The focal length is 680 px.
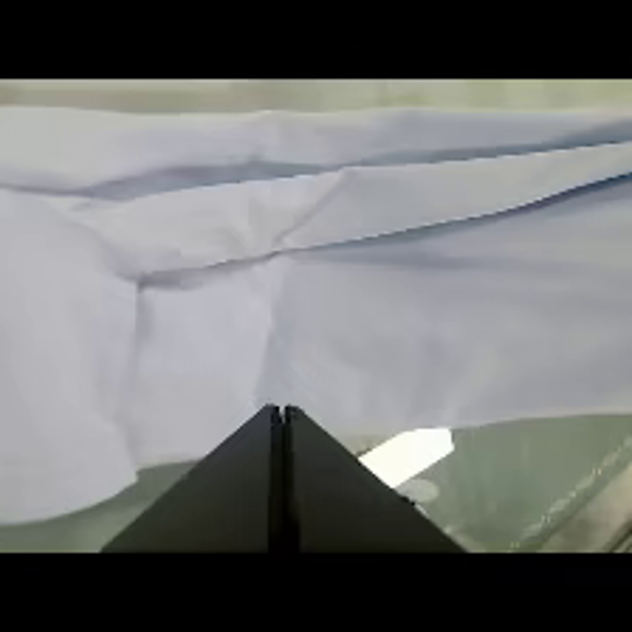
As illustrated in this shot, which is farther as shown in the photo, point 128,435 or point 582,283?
point 582,283

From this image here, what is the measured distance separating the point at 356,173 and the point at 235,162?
0.246 feet

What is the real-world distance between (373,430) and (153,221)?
0.173 metres

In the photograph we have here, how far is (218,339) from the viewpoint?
335 mm

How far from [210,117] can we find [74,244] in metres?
0.096

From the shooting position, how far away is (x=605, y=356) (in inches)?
20.04

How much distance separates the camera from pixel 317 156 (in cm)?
37.2

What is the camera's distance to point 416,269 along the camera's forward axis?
1.354 ft

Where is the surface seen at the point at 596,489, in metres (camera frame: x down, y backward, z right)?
(0.126, -0.525, 0.234)

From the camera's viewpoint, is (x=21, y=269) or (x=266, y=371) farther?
(x=266, y=371)

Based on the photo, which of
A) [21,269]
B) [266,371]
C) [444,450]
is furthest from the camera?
[444,450]

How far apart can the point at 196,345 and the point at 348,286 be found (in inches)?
3.94

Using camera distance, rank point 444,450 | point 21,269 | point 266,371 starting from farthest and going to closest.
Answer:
point 444,450 > point 266,371 > point 21,269

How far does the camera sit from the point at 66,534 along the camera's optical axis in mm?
291

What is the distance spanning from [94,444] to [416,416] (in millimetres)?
197

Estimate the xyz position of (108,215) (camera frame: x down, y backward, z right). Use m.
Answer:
(-0.050, -0.306, -0.084)

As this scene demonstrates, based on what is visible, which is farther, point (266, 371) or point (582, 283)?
point (582, 283)

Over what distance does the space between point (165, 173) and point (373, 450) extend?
19.3 centimetres

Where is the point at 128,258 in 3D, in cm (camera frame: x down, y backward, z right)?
(-3.1, -30.9, -7.6)

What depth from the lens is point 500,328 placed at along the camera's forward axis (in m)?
0.456

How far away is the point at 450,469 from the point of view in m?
0.429

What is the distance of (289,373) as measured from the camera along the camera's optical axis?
1.177 feet

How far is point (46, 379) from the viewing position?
0.288m
